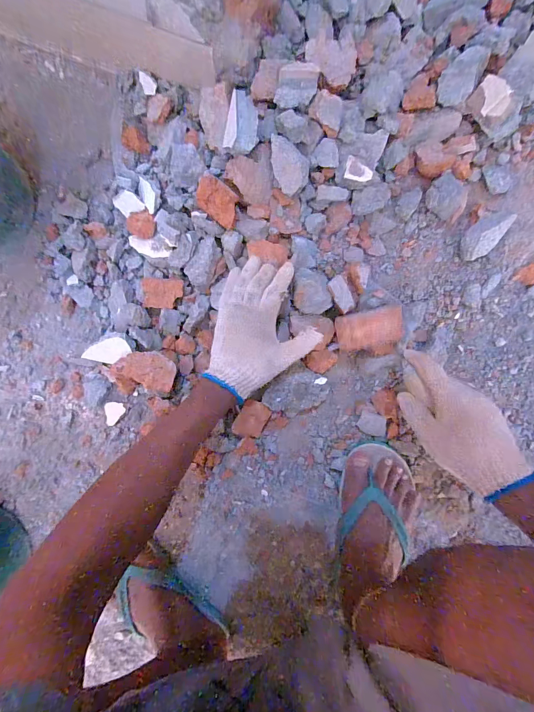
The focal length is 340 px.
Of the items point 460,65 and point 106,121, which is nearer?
point 460,65

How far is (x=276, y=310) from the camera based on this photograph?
1.424 ft

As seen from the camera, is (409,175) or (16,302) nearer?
(409,175)

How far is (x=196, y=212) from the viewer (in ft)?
1.53

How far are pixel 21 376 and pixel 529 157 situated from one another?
81.4cm

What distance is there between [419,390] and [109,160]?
0.55 m

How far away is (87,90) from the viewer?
0.50 meters

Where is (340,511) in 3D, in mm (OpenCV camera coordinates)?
(113, 238, 520)

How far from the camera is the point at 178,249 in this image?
463mm

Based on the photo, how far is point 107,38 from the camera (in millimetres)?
479

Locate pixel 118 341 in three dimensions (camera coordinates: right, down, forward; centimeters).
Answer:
(-20.6, -2.0, 47.2)

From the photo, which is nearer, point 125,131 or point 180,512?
point 125,131

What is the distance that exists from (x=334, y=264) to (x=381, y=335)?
0.13 metres

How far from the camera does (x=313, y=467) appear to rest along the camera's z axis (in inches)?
20.86

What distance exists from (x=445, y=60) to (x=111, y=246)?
0.52m

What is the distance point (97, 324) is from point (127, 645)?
1.700 ft

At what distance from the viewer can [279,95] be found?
41.2 centimetres

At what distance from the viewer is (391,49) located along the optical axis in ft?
1.48

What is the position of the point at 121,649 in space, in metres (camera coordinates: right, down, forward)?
(-0.234, 0.472, 0.547)

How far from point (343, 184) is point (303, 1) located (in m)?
0.23

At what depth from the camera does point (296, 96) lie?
413 millimetres
